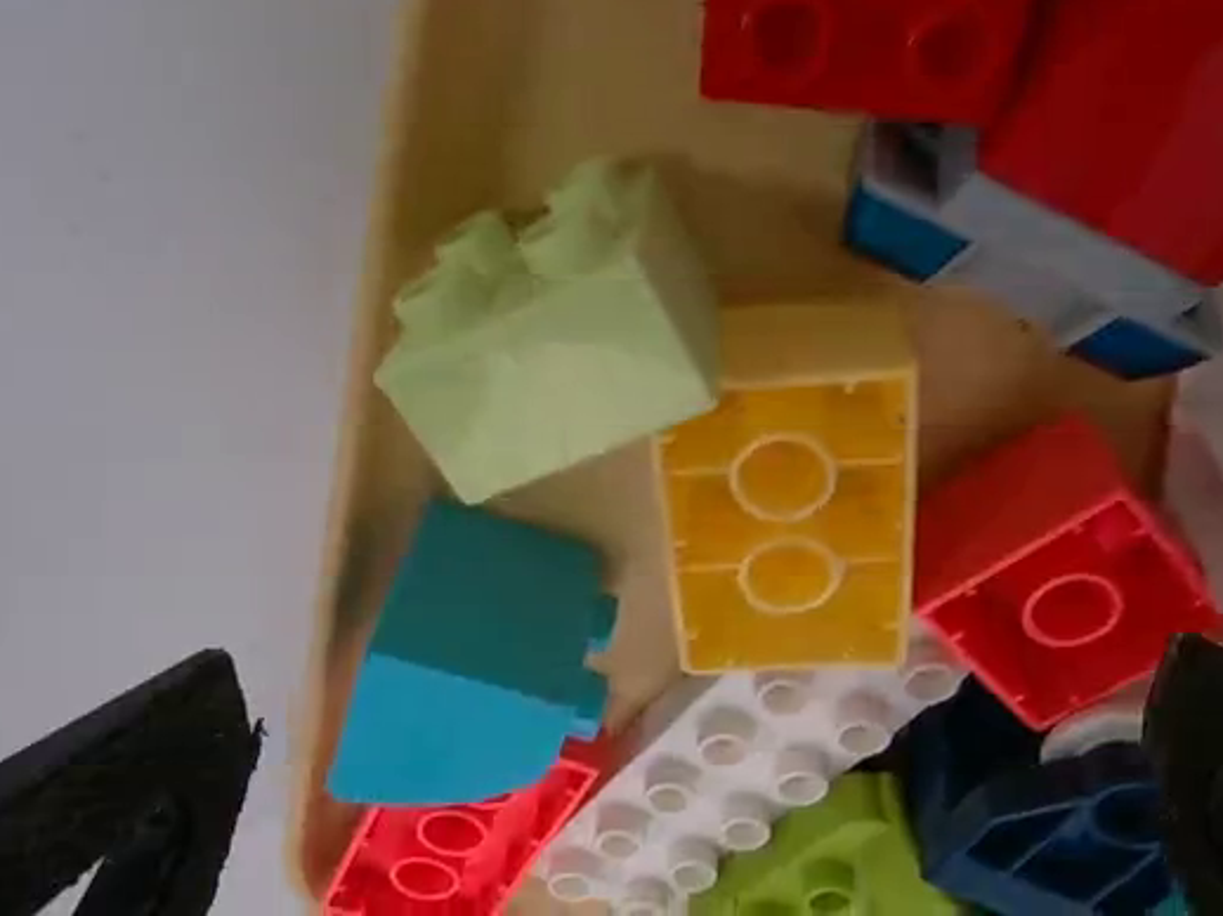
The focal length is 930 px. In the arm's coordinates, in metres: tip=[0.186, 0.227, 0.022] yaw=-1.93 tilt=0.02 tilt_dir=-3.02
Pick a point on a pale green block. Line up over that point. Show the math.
Pale green block: at (560, 338)
Where the gripper would land: (694, 528)
Offset right in the image ≈ -0.014 m
Offset up in the image ≈ 0.031 m
Image right, in the arm's axes = (cos(yaw), sin(yaw)) = (cos(-1.93), sin(-1.93)) = (-0.352, -0.936)
Image up, in the arm's axes = (-sin(yaw), cos(yaw)) = (0.936, -0.352)
Move = offset right × image right + offset up × image up = -0.014 × (-0.352, -0.936) + 0.031 × (0.936, -0.352) = (0.034, 0.002) m
New position = tip + move = (0.186, 0.227) + (0.034, 0.002) = (0.220, 0.229) m
Length of the move = √(0.034² + 0.002²) = 0.034 m
Lined up before moving (within 0.02 m)? 0.034 ≥ 0.02, so no
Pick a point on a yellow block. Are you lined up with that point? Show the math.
Yellow block: at (787, 553)
Where the gripper would land: (694, 528)
Offset right in the image ≈ 0.013 m
Offset up in the image ≈ -0.006 m
Image right, in the arm's axes = (cos(yaw), sin(yaw)) = (cos(-1.93), sin(-1.93)) = (-0.352, -0.936)
Image up, in the arm's axes = (-sin(yaw), cos(yaw)) = (0.936, -0.352)
Move = offset right × image right + offset up × image up = 0.013 × (-0.352, -0.936) + (-0.006) × (0.936, -0.352) = (-0.010, -0.010) m
New position = tip + move = (0.186, 0.227) + (-0.010, -0.010) = (0.176, 0.217) m
Length of the move = √((-0.010)² + (-0.010)²) = 0.014 m
Lined up (within 0.02 m)? 0.014 < 0.02, so yes
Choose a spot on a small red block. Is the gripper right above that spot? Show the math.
Small red block: at (1070, 563)
Where the gripper would land: (694, 528)
Offset right in the image ≈ 0.050 m
Offset up in the image ≈ -0.005 m
Image right, in the arm's axes = (cos(yaw), sin(yaw)) = (cos(-1.93), sin(-1.93)) = (-0.352, -0.936)
Image up, in the arm's axes = (-sin(yaw), cos(yaw)) = (0.936, -0.352)
Move = offset right × image right + offset up × image up = 0.050 × (-0.352, -0.936) + (-0.005) × (0.936, -0.352) = (-0.022, -0.045) m
New position = tip + move = (0.186, 0.227) + (-0.022, -0.045) = (0.164, 0.182) m
Length of the move = √((-0.022)² + (-0.045)²) = 0.050 m
Lined up (within 0.02 m)? 0.050 ≥ 0.02, so no
